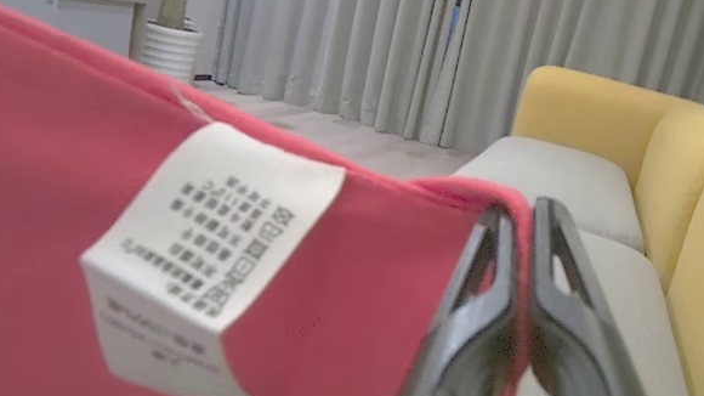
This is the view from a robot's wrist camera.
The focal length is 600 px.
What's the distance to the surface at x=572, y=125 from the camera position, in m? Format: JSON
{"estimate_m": 2.338}

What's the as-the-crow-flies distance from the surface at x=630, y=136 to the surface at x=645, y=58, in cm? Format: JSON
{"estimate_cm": 98.8}

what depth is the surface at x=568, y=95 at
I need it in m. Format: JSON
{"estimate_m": 2.329}

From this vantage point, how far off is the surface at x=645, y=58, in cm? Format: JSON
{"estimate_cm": 294.6}

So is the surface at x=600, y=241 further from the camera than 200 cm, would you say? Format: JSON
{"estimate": false}

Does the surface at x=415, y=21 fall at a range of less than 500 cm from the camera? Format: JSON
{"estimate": true}

